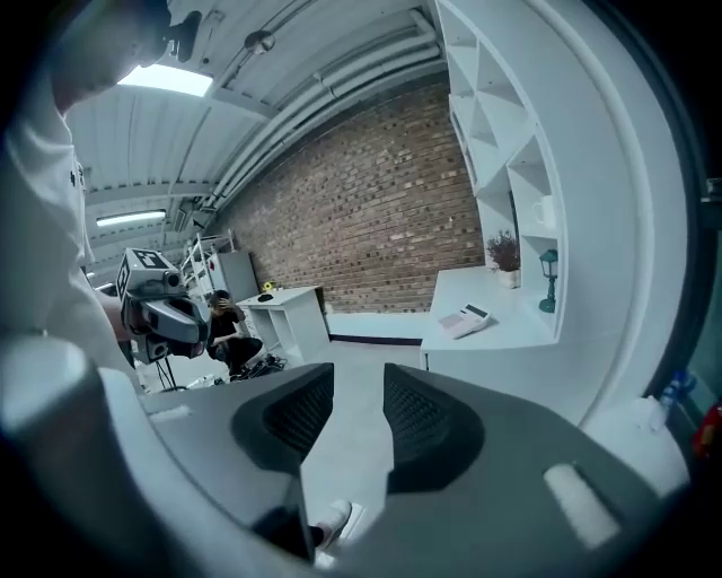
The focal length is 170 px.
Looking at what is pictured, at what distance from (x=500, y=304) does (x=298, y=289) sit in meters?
1.98

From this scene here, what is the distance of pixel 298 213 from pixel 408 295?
156.9cm

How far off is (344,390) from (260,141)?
2619 millimetres

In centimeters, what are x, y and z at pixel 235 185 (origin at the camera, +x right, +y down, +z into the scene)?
(-196.8, -149.1, 205.5)

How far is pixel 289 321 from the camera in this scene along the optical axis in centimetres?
157.8

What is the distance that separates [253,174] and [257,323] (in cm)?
213.4

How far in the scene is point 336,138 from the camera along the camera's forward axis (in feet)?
4.78

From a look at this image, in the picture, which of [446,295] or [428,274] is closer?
[446,295]

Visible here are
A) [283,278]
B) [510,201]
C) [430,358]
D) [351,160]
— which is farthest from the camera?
[283,278]

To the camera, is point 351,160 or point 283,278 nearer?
point 351,160

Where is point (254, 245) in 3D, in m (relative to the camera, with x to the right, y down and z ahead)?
(-1.765, -0.606, 2.467)

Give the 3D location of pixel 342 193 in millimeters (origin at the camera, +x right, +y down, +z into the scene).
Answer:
(-214, -898, 1603)

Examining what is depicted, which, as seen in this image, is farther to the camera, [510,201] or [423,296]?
[423,296]

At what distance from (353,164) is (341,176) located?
0.579ft

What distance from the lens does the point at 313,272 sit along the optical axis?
80.21 inches

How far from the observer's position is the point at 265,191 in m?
2.07

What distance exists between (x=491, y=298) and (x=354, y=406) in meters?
1.11

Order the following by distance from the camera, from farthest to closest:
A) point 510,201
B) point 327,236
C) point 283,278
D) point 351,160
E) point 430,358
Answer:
point 283,278, point 327,236, point 351,160, point 510,201, point 430,358

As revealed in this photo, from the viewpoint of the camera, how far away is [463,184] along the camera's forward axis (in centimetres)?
113.5

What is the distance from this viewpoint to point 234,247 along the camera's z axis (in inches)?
109.23

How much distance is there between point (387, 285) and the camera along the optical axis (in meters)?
1.66

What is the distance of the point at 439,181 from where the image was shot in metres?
1.21

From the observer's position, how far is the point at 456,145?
1.05 metres
